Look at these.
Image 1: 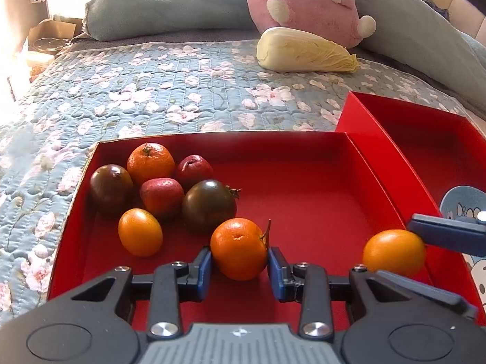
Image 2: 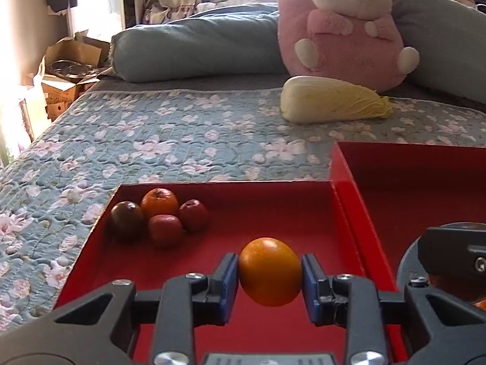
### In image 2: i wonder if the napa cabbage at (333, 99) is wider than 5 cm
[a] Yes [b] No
[a] Yes

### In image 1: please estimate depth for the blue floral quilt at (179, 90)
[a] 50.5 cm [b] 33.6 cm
[b] 33.6 cm

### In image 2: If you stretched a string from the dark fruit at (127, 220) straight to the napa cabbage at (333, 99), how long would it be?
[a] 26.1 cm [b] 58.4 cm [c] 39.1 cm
[c] 39.1 cm

